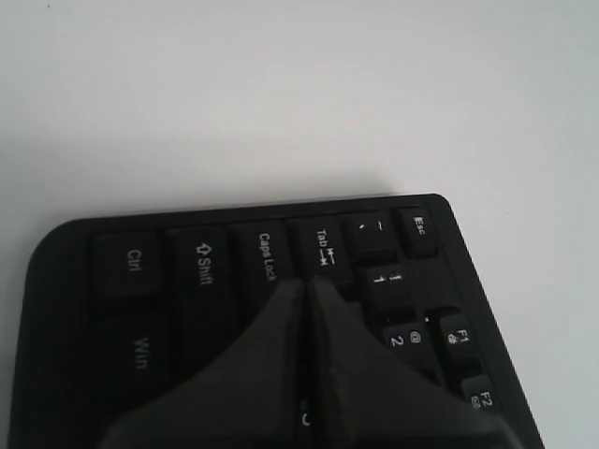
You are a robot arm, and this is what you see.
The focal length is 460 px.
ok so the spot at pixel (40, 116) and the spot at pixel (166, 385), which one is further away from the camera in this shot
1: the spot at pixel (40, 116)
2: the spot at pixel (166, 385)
1
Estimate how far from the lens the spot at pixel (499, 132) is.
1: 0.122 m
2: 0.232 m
2
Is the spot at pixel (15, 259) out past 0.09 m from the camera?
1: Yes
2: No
1
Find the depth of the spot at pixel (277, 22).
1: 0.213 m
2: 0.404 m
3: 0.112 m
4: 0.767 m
1
